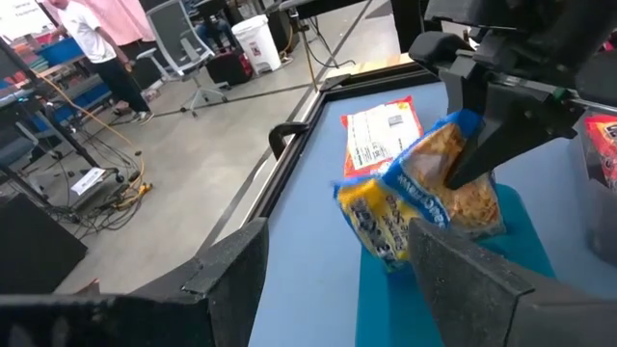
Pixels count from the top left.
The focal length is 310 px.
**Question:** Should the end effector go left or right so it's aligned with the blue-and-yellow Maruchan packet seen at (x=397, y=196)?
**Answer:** Right.

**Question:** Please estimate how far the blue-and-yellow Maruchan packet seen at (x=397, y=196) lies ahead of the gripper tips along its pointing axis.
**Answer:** ~111 millimetres.

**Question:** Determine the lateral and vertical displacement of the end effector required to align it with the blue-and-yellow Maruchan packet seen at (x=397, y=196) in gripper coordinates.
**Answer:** Right 52 millimetres and down 35 millimetres.

